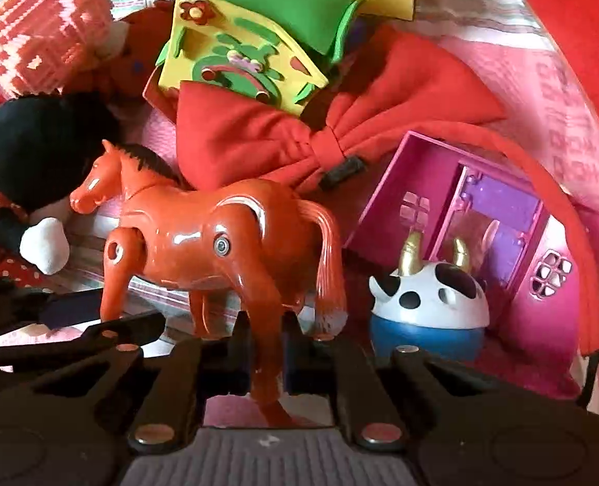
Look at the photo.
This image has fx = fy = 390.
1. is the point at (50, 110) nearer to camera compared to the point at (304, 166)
no
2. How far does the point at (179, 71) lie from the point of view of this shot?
around 186 mm
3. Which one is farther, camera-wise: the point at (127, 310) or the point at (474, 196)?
the point at (127, 310)
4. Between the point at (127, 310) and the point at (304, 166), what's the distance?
around 141 mm
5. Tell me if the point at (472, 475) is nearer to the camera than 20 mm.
no
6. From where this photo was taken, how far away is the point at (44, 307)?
around 170 mm
